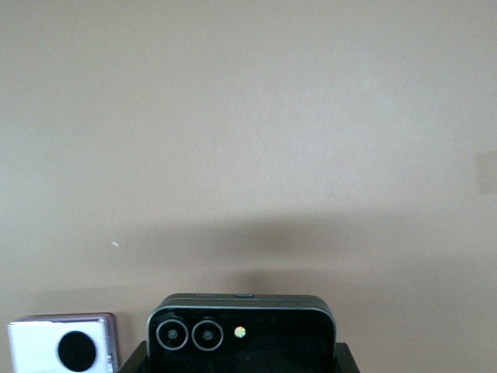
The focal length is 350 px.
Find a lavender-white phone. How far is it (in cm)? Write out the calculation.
Location: (64, 357)
Edges: (13, 365), (117, 355)
Span in the image = sqrt((117 - 13)^2 + (365 - 355)^2) = 104 px
Real span ≈ 7.9 cm
Distance from the camera = focal length * real span / span in the image = 350 * 7.9 / 104 = 26.6 cm
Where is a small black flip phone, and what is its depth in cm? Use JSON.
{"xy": [241, 365], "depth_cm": 13.1}
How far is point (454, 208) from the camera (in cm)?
24.7
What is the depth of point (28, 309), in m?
0.28
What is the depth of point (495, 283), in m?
0.25
